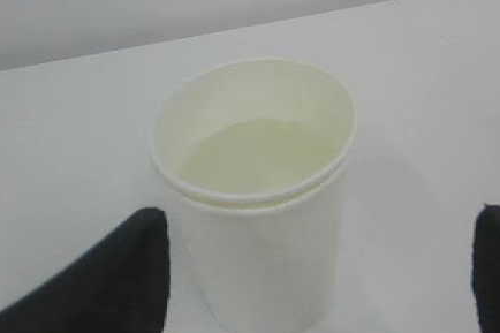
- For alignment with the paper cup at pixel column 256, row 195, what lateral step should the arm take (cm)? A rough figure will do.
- 2 centimetres to the left.
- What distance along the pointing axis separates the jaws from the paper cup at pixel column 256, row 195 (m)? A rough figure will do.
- 0.04 metres.
